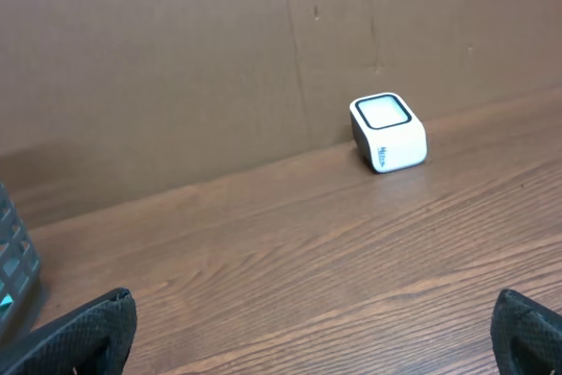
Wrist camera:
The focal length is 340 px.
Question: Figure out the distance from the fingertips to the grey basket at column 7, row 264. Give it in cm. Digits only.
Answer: 37.5

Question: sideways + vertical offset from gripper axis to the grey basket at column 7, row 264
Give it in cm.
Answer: left by 29.3, down by 13.7

